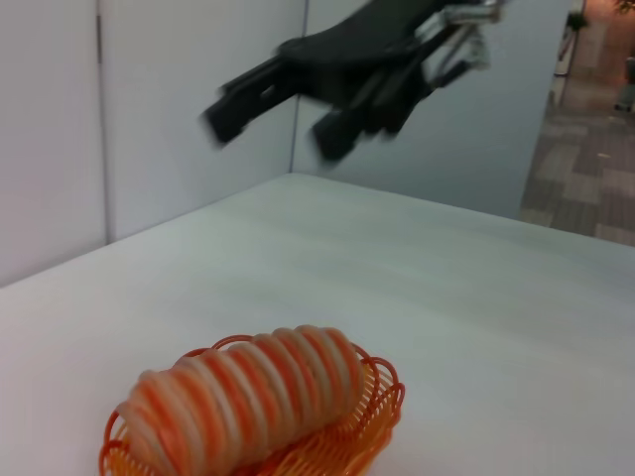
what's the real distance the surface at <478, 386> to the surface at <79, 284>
33.3 centimetres.
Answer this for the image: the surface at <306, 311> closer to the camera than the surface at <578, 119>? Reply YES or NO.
YES.
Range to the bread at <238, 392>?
29.8 centimetres.
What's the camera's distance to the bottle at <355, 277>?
No bottle in view.
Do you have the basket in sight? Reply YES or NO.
YES.
